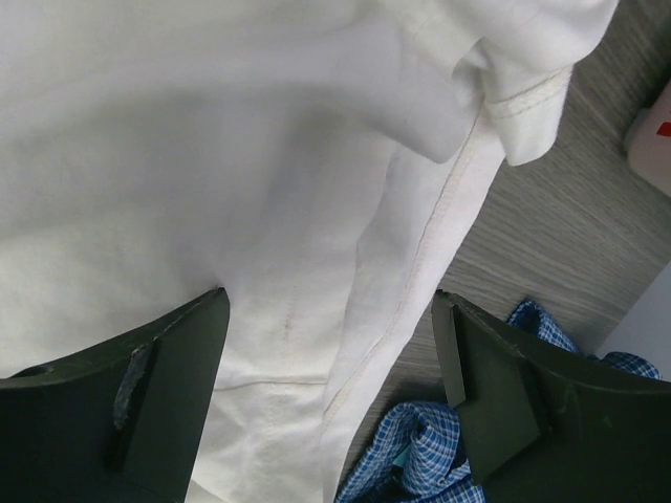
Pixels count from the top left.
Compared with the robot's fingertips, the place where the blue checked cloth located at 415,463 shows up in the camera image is lower.
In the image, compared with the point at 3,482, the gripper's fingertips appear higher.
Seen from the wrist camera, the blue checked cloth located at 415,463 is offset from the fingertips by 0.05 metres right.
